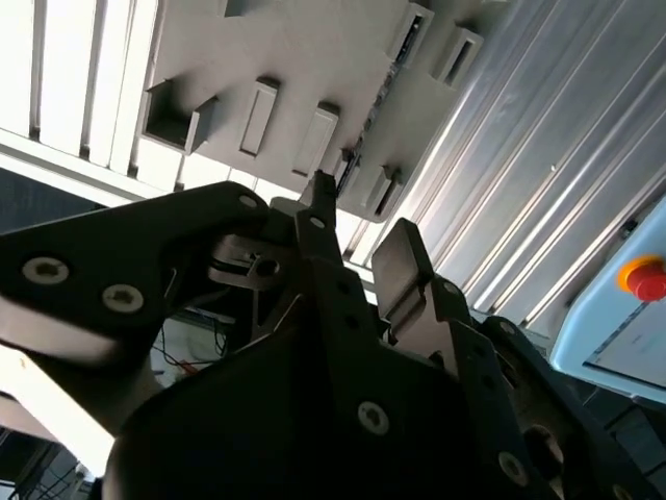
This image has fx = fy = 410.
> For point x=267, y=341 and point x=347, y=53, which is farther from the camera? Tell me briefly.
Measured from the camera, the farther of point x=267, y=341 and point x=347, y=53 is point x=347, y=53.
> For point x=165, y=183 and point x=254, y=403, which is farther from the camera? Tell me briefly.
Measured from the camera, the farther of point x=165, y=183 and point x=254, y=403 is point x=165, y=183.
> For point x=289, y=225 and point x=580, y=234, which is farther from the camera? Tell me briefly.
Measured from the camera, the farther of point x=289, y=225 and point x=580, y=234 is point x=580, y=234.
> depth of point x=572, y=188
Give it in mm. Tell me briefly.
Relative to the camera, point x=572, y=188 sits at a depth of 337 millimetres.
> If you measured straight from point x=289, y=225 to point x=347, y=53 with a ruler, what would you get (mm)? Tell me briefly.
From point x=289, y=225 to point x=347, y=53 it is 210 millimetres.
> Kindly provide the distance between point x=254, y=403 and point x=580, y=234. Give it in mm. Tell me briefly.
Straight-line distance, point x=254, y=403 to point x=580, y=234: 374 millimetres.
